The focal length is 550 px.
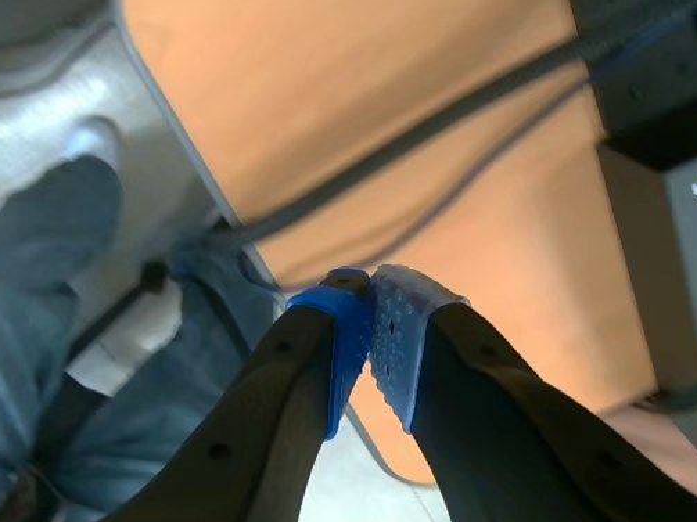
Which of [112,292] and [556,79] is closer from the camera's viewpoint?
[556,79]

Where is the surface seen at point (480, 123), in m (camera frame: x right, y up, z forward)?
(0.082, 0.086, 0.348)

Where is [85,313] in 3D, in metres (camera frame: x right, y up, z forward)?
(-0.594, -0.119, 1.195)

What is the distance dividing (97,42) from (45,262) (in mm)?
471

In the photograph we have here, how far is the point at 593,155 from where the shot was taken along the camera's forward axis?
0.363 meters

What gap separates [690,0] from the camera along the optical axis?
280 millimetres

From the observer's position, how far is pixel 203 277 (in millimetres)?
1029

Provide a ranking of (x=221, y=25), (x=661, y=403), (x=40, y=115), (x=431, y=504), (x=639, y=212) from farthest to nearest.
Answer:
(x=431, y=504) > (x=40, y=115) > (x=661, y=403) > (x=639, y=212) > (x=221, y=25)

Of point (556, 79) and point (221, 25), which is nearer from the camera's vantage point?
point (221, 25)

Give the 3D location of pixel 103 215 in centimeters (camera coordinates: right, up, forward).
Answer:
(-44.8, 8.4, 97.2)

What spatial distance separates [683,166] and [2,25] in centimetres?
77.1

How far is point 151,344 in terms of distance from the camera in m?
1.219

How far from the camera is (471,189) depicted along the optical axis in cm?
36.6

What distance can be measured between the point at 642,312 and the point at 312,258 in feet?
0.806

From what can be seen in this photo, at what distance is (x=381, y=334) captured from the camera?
12.5cm

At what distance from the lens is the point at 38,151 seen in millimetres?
1041

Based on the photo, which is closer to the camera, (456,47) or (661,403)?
(456,47)

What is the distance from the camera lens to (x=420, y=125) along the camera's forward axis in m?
0.321

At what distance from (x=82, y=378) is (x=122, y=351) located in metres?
0.133

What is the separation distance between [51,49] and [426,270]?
0.918m

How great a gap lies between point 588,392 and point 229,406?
1.431ft

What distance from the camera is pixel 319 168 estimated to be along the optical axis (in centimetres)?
35.1

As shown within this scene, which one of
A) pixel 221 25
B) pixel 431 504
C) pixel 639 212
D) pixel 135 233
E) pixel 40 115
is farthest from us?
pixel 431 504
